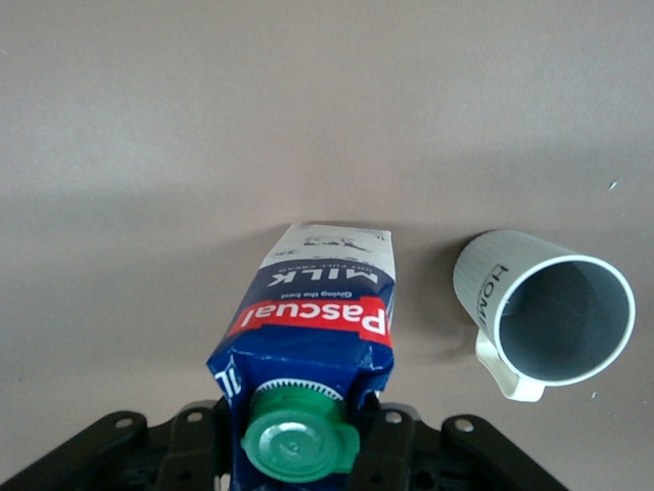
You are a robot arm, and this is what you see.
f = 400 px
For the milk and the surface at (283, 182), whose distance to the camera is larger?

the surface at (283, 182)

